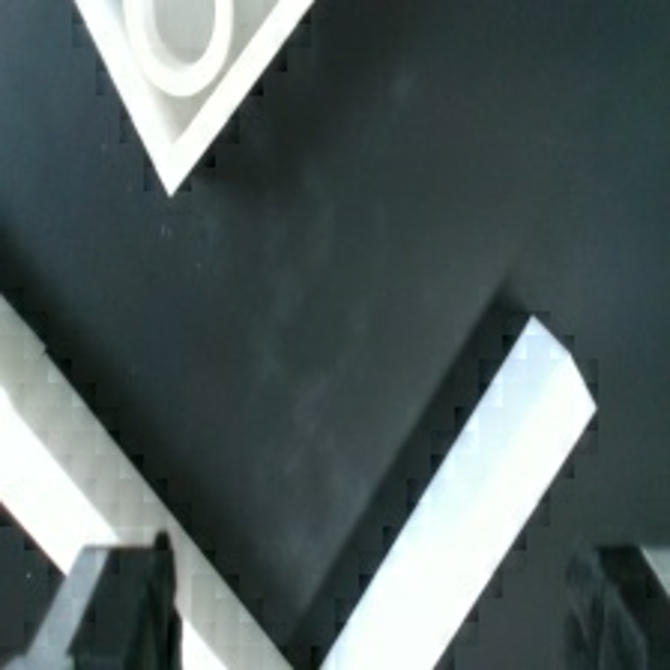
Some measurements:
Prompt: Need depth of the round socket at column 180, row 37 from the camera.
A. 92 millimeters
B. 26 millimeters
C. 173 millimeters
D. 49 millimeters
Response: C.

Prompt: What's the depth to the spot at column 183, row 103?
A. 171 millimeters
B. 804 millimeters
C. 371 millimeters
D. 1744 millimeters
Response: A.

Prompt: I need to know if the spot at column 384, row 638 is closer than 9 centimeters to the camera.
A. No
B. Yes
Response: A.

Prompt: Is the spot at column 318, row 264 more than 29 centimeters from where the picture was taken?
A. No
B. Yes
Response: A.

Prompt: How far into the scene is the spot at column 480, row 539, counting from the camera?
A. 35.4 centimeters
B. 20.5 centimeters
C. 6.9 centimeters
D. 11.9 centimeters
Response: B.

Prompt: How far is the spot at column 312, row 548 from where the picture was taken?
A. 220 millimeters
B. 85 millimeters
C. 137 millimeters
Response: A.

